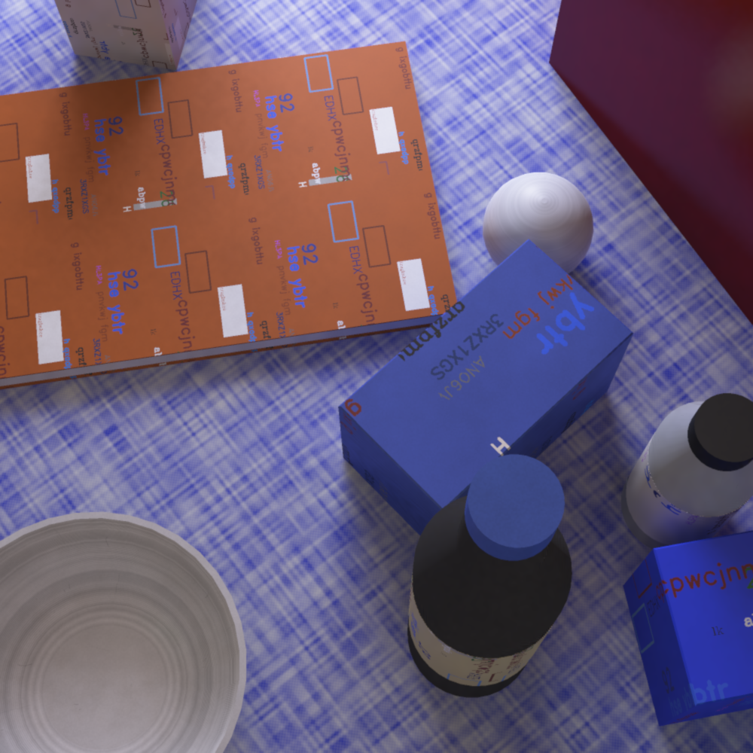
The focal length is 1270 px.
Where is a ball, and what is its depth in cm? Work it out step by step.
Location: (539, 219)
Edge pixels: (485, 215), (593, 226)
Size in pixels = √((593 - 485)² + (226 - 215)²) = 109 px
Actual size ≈ 5.5 cm
Distance from the camera = focal length · actual size / size in pixels = 1270 · 5.5 / 109 = 64.1 cm
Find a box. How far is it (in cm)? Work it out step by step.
Location: (482, 385)
Edge pixels: (374, 488), (591, 296)
Size in pixels = √((591 - 374)² + (488 - 296)²) = 290 px
Actual size ≈ 14.0 cm
Distance from the camera = focal length · actual size / size in pixels = 1270 · 14.0 / 290 = 61.3 cm
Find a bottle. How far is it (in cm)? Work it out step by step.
Location: (489, 578)
Edge pixels: (413, 569), (570, 583)
Size in pixels = √((570 - 413)² + (583 - 569)²) = 158 px
Actual size ≈ 5.9 cm
Distance from the camera = focal length · actual size / size in pixels = 1270 · 5.9 / 158 = 47.4 cm
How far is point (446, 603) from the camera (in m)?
0.46
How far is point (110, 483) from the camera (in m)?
0.64
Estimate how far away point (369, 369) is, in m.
0.66
